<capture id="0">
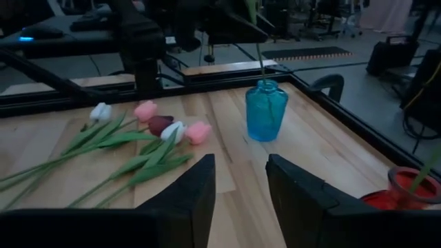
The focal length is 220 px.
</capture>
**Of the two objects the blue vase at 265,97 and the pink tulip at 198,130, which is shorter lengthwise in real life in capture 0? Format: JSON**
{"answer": "pink tulip"}

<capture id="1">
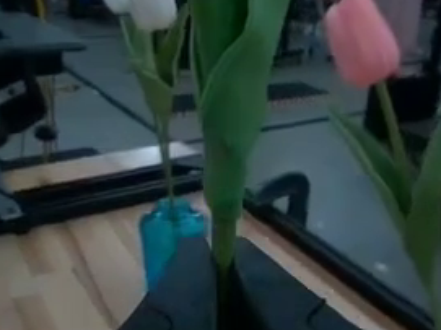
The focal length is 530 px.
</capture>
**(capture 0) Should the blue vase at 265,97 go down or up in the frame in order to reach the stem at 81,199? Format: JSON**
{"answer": "down"}

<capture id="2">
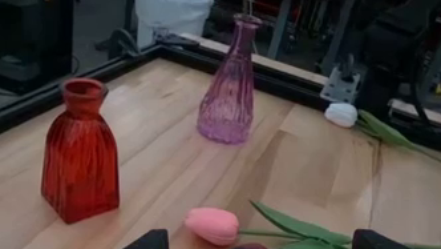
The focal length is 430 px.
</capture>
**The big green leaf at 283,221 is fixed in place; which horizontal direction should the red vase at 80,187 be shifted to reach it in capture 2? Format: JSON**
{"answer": "right"}

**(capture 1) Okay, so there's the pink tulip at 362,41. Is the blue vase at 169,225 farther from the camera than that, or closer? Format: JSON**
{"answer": "farther"}

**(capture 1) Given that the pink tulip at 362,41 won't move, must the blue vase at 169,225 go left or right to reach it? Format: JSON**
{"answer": "right"}

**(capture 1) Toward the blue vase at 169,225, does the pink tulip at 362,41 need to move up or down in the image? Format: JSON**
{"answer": "down"}

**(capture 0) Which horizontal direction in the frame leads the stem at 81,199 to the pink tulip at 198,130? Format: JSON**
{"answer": "right"}

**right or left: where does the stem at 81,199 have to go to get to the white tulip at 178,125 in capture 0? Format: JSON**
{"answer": "right"}

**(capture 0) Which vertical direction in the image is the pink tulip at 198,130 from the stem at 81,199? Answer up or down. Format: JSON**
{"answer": "up"}

